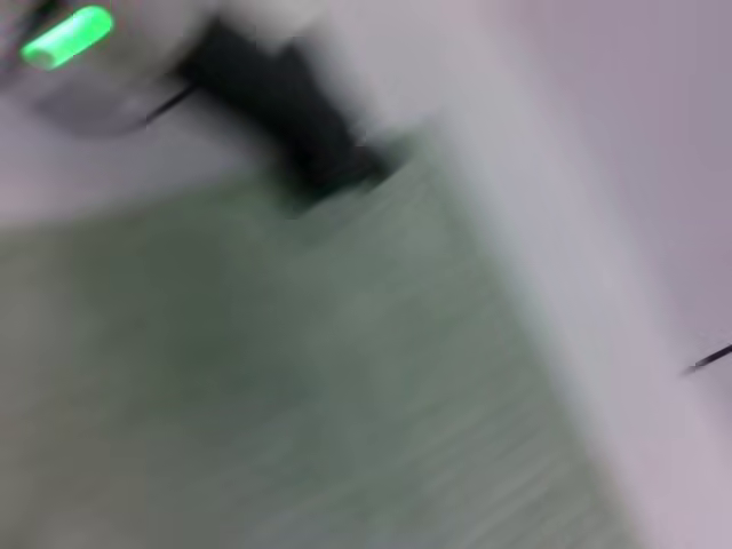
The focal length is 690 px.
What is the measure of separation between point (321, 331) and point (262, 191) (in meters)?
0.08

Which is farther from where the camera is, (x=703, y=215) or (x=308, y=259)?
(x=703, y=215)

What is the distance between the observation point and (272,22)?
42.5 centimetres

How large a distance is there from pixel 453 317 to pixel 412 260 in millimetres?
38

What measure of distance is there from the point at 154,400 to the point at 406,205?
175 mm

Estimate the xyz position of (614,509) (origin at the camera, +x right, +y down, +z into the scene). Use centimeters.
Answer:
(12.8, 12.4, 37.1)

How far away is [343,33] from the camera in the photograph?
0.45 m

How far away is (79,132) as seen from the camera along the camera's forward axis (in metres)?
0.33

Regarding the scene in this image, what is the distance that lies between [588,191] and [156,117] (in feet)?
0.95

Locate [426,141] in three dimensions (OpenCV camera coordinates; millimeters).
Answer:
(32, -83, 427)

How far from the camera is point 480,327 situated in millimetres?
378

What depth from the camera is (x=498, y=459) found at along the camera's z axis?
0.35 meters

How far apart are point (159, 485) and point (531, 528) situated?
0.594 ft

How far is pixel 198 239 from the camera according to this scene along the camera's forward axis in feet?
1.07

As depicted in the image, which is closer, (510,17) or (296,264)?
(296,264)

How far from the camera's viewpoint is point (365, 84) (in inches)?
17.08

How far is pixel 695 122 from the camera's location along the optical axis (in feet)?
1.67

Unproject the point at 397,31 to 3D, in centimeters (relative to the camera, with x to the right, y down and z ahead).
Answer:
(1.6, -16.4, 46.7)

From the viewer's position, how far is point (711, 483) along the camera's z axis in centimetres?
42.3

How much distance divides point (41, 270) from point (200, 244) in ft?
0.22

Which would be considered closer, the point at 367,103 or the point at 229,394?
the point at 229,394
